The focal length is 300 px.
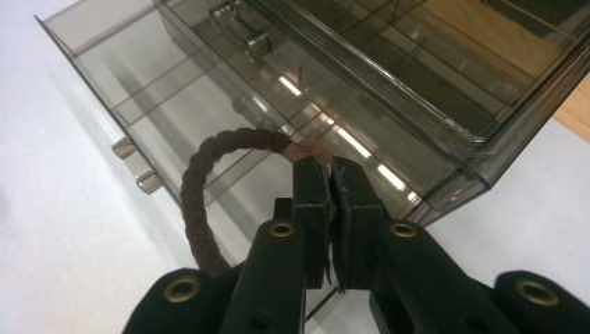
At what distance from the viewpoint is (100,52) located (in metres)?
0.24

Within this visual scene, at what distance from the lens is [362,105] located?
0.11 metres

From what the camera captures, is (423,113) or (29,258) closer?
(423,113)

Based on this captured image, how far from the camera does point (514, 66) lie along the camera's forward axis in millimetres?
248

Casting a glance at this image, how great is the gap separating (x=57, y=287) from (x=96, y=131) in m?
0.10

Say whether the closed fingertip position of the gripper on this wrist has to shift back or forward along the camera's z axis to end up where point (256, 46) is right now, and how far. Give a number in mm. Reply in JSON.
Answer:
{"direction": "forward", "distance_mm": 21}

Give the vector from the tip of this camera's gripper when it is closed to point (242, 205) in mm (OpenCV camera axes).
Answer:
(-42, 18, 80)

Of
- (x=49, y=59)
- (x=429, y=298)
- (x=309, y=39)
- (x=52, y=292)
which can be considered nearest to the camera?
(x=429, y=298)

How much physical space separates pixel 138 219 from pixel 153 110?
8.1 centimetres

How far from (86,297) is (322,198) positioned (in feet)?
0.55

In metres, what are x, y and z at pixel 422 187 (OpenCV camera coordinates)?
(0.049, 0.008, 0.116)

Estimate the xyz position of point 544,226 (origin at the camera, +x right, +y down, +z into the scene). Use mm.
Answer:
(158, 38, 189)

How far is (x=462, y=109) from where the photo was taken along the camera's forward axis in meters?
0.23

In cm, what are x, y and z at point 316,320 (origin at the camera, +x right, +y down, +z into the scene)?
(1.2, 8.5, 16.6)

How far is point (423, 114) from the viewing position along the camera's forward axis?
9.8 cm

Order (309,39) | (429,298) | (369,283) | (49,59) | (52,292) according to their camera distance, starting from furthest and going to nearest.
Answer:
(49,59)
(52,292)
(309,39)
(369,283)
(429,298)

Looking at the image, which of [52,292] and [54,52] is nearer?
[52,292]

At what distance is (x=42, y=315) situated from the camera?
0.542ft

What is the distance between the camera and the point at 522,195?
0.20 metres

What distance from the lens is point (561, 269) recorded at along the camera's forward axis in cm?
17.8

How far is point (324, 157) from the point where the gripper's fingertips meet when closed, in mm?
11

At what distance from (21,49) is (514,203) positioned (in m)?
0.39

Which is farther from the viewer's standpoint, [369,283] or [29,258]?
[29,258]

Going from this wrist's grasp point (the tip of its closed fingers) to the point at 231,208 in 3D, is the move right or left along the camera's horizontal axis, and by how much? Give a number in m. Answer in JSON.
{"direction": "left", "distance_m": 0.049}

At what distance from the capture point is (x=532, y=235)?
18.6cm

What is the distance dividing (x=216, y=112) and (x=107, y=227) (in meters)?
0.10

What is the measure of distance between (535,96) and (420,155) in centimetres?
4.4
